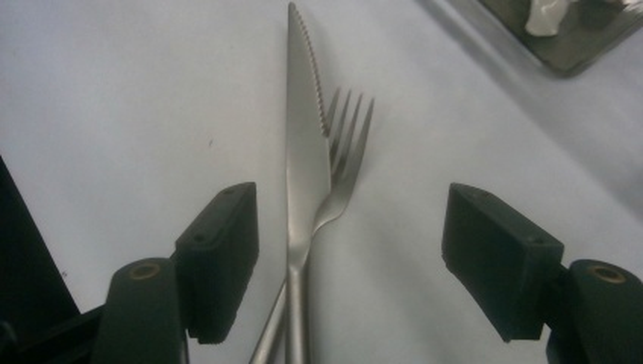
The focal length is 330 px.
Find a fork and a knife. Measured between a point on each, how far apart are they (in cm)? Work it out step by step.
Fork: pixel (346, 149), depth: about 16.6 cm
Knife: pixel (307, 144), depth: about 15.1 cm
Offset in the image plane: about 1.9 cm
Depth offset = 16.6 - 15.1 = 1.5 cm
Total distance = sqrt(offset in the image plane^2 + depth offset^2) = sqrt(1.9^2 + 1.5^2) = 2.4 cm
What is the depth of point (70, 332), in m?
0.061
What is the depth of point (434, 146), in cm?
16.3
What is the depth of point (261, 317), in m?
0.156
